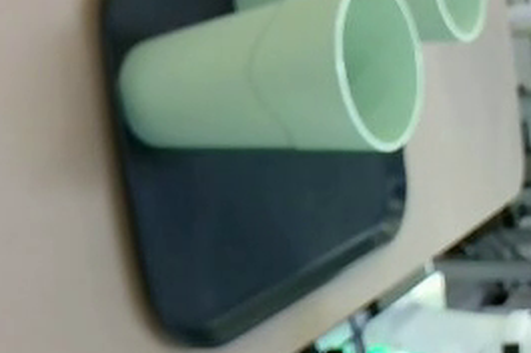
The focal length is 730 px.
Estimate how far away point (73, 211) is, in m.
0.39
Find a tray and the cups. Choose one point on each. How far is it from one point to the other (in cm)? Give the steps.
Tray: at (251, 219), depth: about 51.5 cm
Cups: at (273, 77), depth: about 34.0 cm
Difference in the image plane: about 7.5 cm
Depth difference = 51.5 - 34.0 = 17.5 cm
Straight-line distance = sqrt(difference in the image plane^2 + depth difference^2) = sqrt(7.5^2 + 17.5^2) = 19.0 cm
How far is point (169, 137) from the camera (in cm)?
41.4
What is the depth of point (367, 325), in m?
0.95
